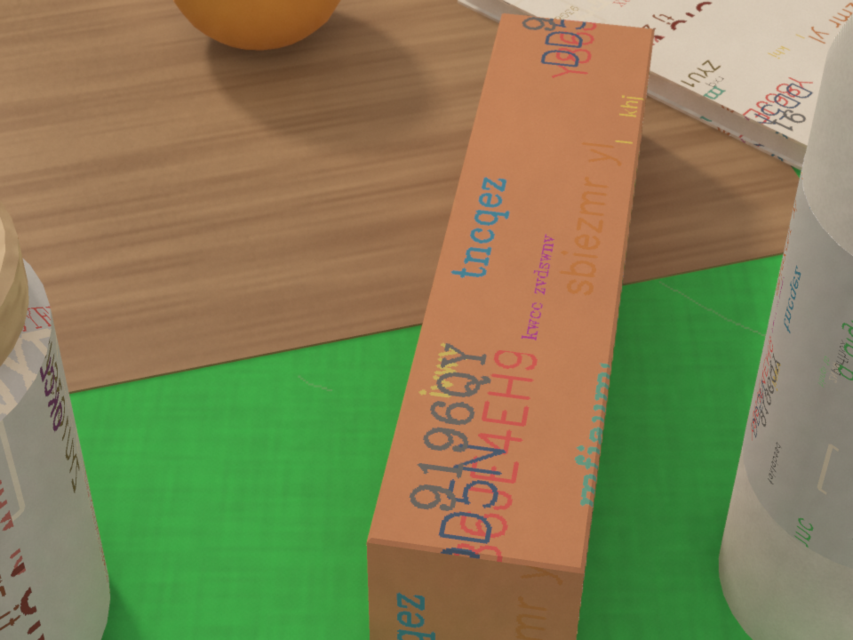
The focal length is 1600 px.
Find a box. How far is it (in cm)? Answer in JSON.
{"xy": [515, 348], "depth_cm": 36.7}
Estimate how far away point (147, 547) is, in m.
0.38
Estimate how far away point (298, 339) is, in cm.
42.4
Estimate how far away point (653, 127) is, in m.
0.49
